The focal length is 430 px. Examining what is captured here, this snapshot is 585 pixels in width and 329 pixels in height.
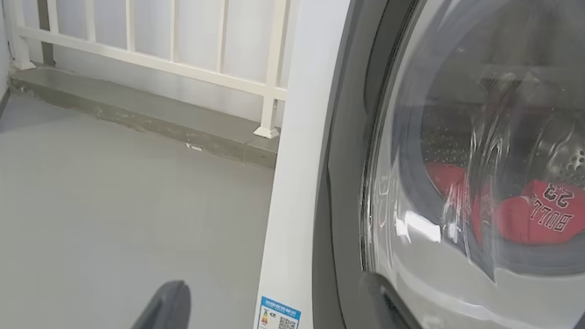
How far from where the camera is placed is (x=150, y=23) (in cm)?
131.1

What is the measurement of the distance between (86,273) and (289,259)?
453 millimetres

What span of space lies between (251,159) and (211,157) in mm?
139

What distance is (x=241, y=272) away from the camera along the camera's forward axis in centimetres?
85.5

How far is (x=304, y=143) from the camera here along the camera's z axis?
50.5 centimetres

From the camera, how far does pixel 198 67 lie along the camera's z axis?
1311 mm

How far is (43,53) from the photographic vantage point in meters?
1.51

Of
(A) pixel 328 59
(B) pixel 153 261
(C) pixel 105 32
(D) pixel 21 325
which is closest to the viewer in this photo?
(A) pixel 328 59

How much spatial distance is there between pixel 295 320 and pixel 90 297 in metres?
0.39

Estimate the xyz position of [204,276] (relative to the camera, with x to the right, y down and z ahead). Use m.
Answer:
(-0.178, 0.225, 0.830)

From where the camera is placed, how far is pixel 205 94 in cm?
139.9

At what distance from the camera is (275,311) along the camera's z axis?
603mm

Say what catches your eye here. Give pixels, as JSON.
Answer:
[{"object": "glass", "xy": [533, 210]}]

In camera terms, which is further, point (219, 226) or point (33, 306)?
point (219, 226)

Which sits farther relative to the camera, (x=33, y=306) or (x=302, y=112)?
(x=33, y=306)

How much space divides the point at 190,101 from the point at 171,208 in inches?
19.06

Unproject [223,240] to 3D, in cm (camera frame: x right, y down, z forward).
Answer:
(-15.8, 17.4, 95.3)

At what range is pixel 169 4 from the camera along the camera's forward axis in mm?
1268
